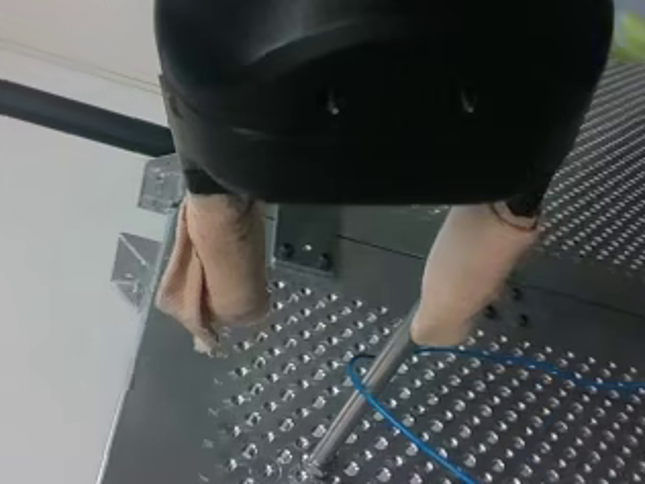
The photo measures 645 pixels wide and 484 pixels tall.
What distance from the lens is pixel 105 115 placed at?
563mm

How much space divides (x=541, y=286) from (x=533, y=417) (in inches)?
5.88

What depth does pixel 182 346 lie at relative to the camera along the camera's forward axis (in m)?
0.376

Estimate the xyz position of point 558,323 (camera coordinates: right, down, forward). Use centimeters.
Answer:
(19.7, 6.8, 52.1)

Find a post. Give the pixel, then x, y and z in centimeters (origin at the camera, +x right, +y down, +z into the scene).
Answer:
(348, 421), at (1.3, 9.1, 31.3)

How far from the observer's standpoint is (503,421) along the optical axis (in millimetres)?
421

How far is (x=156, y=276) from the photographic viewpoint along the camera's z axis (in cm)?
41.3

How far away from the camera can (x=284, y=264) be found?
457mm

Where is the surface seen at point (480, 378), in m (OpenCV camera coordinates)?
(0.113, 0.098, 0.443)

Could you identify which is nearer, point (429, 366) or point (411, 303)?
point (429, 366)

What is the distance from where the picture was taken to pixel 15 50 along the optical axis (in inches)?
62.71

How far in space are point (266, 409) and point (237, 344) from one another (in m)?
0.047

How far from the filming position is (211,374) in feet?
1.209

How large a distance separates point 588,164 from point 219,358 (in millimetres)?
569

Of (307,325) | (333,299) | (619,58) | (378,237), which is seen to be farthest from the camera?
(619,58)

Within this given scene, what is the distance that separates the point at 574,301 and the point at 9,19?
155.2cm

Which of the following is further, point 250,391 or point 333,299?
point 333,299

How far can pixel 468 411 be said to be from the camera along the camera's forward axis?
0.416 meters
